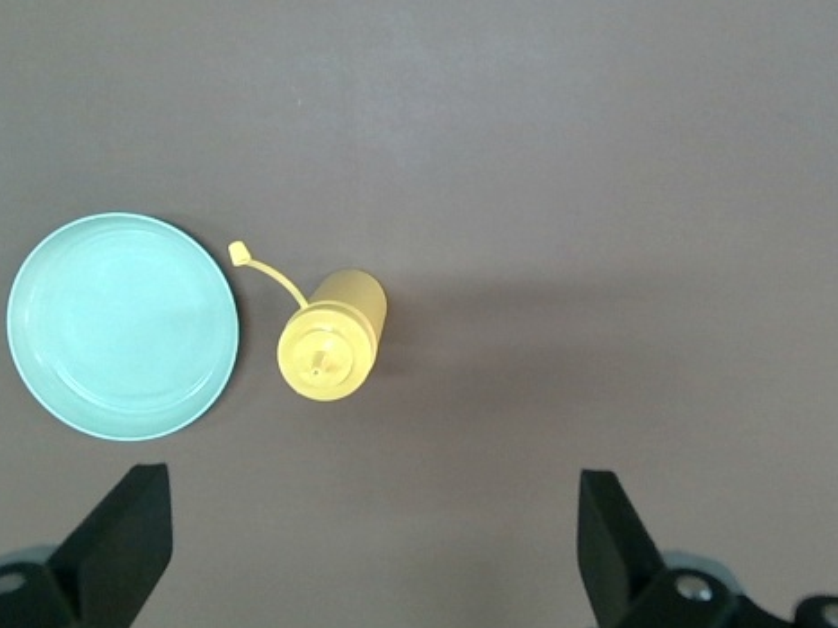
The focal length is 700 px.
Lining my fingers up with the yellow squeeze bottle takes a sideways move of 1.9 in to the left.
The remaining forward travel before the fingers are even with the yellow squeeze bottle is 10.9 in.
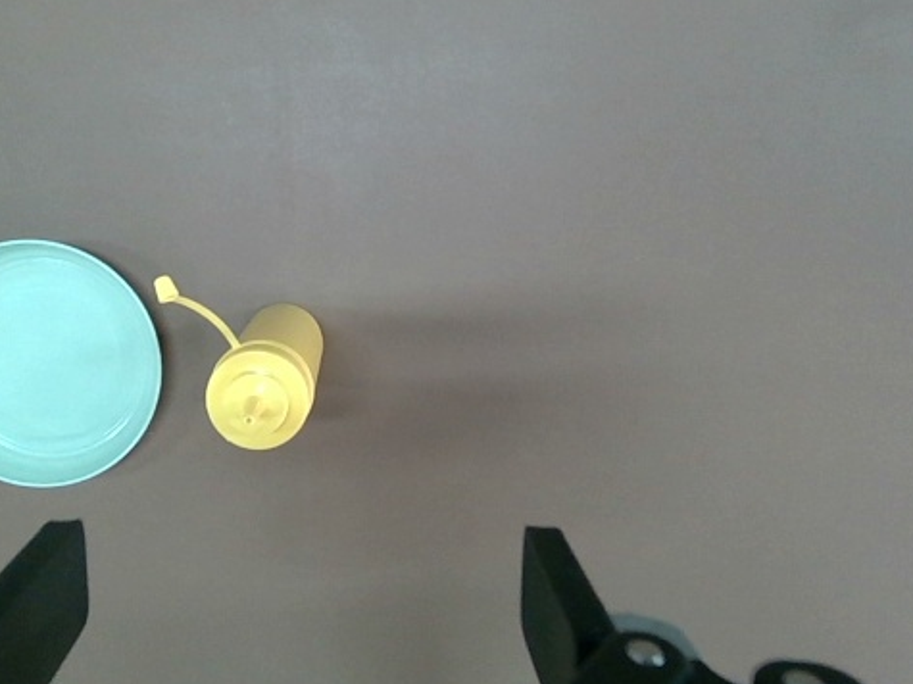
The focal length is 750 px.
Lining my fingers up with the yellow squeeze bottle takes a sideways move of 1.7 in to the left.
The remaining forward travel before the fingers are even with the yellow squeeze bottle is 10.5 in.
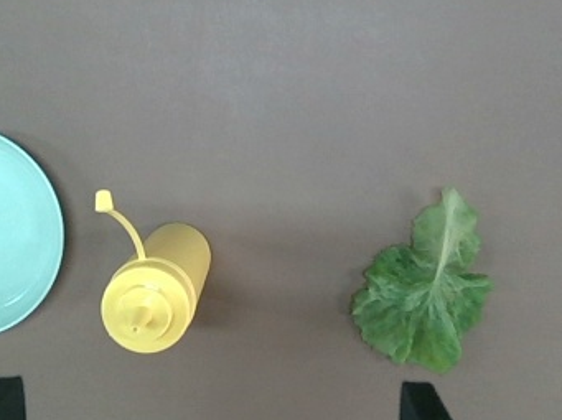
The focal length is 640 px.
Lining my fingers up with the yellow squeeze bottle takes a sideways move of 2.3 in to the left.
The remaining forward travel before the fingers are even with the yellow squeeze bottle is 10.1 in.
